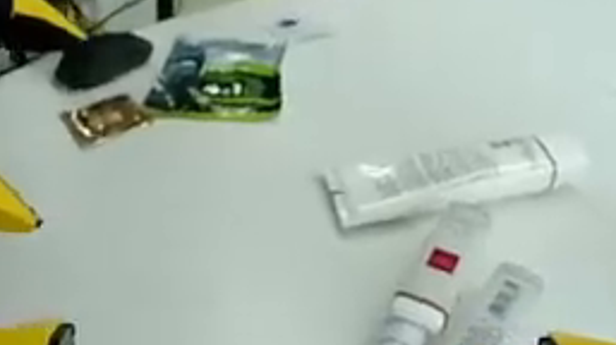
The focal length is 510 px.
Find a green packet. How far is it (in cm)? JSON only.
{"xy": [214, 77], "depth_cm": 44.7}
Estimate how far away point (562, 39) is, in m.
0.604
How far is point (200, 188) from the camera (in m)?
0.321
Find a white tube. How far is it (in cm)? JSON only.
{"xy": [372, 192], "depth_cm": 30.5}
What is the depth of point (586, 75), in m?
0.506
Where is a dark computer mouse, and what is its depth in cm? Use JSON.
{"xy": [97, 61], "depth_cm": 44.8}
